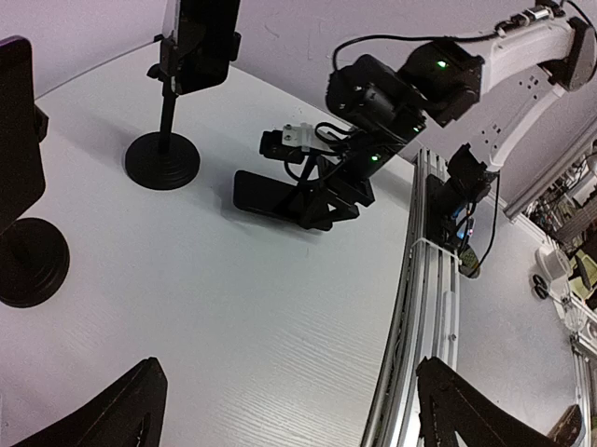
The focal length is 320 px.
### If a wipe transition reveals the image starting from the left edge, is the gripper revealed after or before the phone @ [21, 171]?
after

### Suppose the picture is shown in a mirror. Does the phone then appear on the right?
yes

